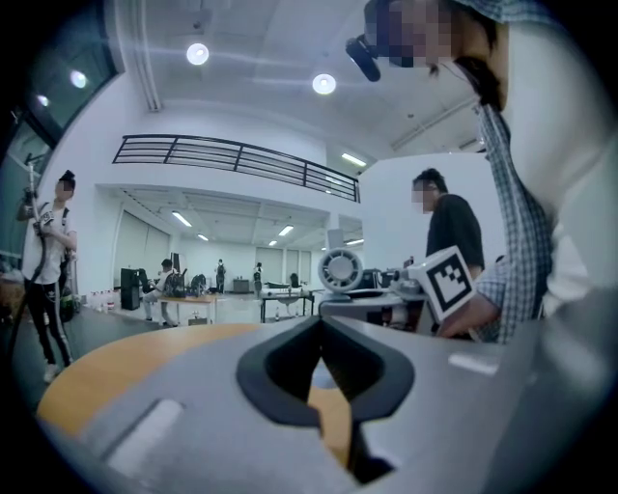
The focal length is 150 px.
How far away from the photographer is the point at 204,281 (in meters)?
2.378

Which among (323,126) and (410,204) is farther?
(323,126)

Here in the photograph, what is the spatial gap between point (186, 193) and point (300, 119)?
9.623 ft

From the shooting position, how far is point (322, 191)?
287.5 centimetres

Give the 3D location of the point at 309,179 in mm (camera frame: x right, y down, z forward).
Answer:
(-56, -1440, 3033)

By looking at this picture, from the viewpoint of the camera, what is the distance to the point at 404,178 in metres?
2.347

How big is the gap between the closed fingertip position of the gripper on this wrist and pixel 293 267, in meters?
5.025

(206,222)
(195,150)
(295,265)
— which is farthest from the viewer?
(295,265)

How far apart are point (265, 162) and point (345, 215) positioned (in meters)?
1.994

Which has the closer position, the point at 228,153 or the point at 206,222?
the point at 228,153

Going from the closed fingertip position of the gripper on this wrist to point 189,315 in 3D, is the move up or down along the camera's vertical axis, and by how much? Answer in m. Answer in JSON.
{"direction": "down", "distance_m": 1.542}

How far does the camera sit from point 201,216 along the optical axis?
3.394 meters

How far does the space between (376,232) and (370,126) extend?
3320 mm

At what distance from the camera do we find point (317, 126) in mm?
2933

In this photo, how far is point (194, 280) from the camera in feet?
7.295

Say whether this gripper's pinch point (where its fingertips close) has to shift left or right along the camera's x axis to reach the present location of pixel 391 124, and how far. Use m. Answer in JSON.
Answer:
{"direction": "right", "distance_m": 2.352}

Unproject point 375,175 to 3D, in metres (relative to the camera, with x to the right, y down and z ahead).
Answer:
(1.445, -1.614, 2.995)

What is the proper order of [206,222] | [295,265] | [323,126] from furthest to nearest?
[295,265], [206,222], [323,126]

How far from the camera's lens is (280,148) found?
2827 mm

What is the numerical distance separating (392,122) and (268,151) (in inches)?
145.39

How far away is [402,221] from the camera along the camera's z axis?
2.357 metres

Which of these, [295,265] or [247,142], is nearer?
[247,142]

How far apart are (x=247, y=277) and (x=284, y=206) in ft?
11.771

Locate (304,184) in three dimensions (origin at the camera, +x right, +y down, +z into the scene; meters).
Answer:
(-0.154, -1.268, 2.901)

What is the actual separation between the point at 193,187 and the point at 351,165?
4414 millimetres

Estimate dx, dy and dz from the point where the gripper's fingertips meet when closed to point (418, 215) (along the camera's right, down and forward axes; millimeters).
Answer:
(1769, -550, 1979)

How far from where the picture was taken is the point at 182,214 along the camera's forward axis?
3.057 meters
